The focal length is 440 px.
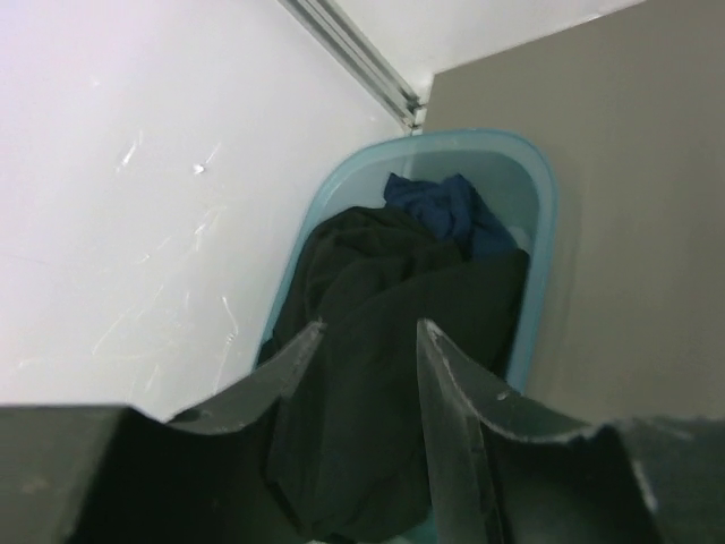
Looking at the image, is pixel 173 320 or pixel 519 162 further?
pixel 173 320

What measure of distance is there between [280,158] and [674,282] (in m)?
0.348

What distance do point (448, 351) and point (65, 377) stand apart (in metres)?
0.303

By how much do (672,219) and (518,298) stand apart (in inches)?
5.19

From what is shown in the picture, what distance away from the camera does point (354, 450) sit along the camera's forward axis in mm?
293

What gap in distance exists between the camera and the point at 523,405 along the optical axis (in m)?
0.077

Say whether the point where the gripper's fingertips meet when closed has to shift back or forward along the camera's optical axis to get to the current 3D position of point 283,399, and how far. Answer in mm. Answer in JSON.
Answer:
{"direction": "back", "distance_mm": 68}

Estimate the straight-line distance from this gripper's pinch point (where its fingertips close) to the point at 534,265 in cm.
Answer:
17.7

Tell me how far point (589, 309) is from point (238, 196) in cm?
30.9

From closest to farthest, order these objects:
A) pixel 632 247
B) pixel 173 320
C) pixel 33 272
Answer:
1. pixel 33 272
2. pixel 632 247
3. pixel 173 320

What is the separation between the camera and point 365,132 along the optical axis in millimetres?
531

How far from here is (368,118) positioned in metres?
0.536

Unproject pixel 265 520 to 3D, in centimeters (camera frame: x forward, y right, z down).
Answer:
(7.1, -1.7, 4.0)

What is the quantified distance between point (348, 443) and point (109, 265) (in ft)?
0.706

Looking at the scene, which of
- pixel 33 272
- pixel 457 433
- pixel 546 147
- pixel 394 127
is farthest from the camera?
pixel 394 127

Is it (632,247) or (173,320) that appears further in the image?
(173,320)

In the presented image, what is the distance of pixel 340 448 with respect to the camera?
29.6 cm

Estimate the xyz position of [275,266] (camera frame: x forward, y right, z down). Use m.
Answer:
(0.435, -0.091, -0.006)

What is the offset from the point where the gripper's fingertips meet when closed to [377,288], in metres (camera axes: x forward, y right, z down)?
(0.180, 0.006, -0.008)

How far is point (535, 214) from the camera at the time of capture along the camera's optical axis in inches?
12.61

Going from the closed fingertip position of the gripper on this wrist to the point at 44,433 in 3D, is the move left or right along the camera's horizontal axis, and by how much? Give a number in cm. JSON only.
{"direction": "left", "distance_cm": 2.6}

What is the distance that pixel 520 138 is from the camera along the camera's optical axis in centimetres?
32.3

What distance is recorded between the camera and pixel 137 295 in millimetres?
337

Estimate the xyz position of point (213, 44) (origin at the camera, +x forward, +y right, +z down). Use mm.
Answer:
(382, -135, -199)

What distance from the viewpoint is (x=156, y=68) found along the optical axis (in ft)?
1.137

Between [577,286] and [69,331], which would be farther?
[577,286]

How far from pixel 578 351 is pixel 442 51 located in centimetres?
35.9
